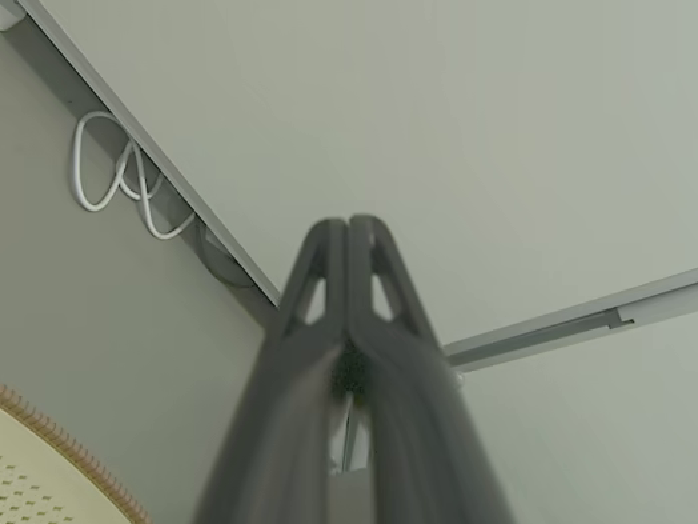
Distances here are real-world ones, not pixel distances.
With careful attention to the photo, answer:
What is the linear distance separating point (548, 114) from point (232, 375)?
54.9 cm

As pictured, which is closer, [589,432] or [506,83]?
[506,83]

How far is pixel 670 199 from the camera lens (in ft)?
2.582

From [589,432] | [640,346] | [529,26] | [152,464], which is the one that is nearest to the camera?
[529,26]

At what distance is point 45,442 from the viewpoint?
0.465 m

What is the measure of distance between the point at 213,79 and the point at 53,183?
21.9cm

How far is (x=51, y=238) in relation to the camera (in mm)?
718

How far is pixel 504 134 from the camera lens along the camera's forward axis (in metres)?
0.748

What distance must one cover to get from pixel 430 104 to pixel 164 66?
310 mm

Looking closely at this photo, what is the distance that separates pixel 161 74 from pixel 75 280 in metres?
0.254

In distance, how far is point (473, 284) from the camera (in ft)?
2.990

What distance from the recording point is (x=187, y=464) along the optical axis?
2.615ft

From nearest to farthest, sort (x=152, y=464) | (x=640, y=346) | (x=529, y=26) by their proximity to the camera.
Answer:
(x=529, y=26), (x=152, y=464), (x=640, y=346)

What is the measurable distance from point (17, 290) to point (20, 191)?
11.4 centimetres

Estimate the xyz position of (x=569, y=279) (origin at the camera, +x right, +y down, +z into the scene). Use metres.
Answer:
(0.302, 0.023, 0.888)

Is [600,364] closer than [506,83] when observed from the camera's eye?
No

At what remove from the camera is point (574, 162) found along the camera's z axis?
2.508 feet

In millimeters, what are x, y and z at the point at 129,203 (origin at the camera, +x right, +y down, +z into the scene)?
(-286, -78, 851)

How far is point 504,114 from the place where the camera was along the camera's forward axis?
73.2 centimetres

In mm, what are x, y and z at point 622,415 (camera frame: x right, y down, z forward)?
(438, 244, 1054)

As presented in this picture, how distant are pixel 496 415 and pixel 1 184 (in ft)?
2.636

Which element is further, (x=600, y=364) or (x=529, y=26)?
(x=600, y=364)

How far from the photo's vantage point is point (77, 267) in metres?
0.740
